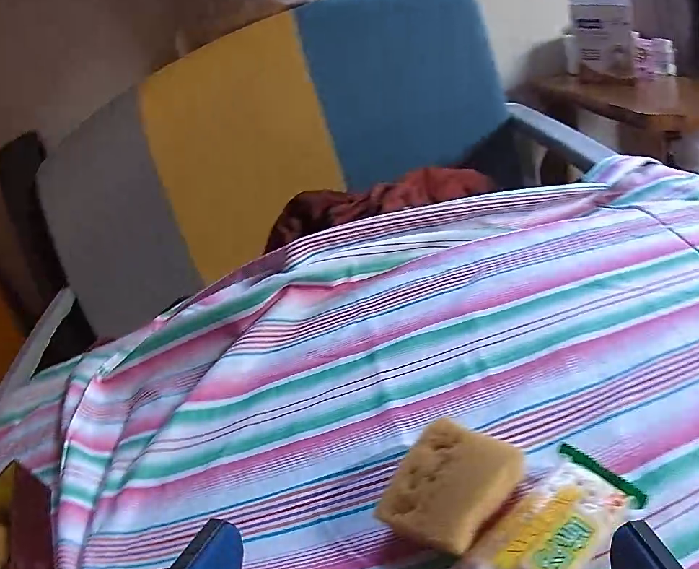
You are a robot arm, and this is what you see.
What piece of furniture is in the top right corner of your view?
It's a wooden side table with a box and other small items on it.

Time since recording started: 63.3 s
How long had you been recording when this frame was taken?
63.3 seconds

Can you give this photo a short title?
Sponge and packet on striped cloth

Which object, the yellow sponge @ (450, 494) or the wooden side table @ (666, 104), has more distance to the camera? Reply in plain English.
The wooden side table is the more distant one.

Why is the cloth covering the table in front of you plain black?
It isn't plain black; it has pink, green, white and blue stripes.

